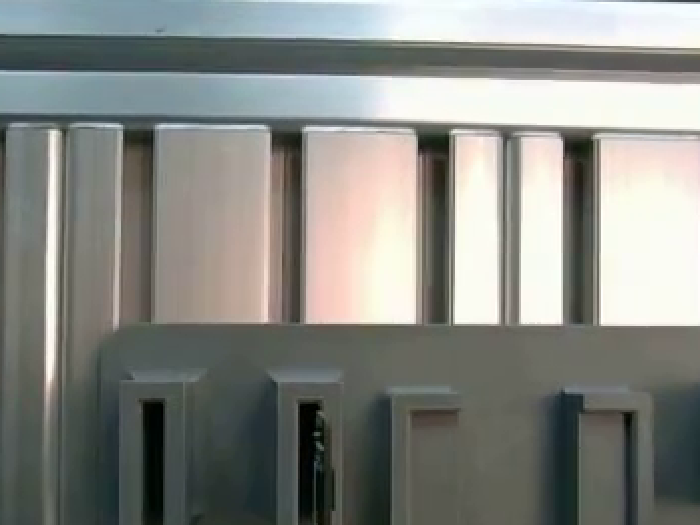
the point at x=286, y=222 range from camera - 22 centimeters
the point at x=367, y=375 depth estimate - 21 centimeters
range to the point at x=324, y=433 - 18 centimeters
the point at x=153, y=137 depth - 21 centimeters
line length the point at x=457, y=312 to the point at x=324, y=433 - 5 centimeters
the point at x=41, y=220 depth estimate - 21 centimeters
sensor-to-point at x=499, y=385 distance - 21 centimeters
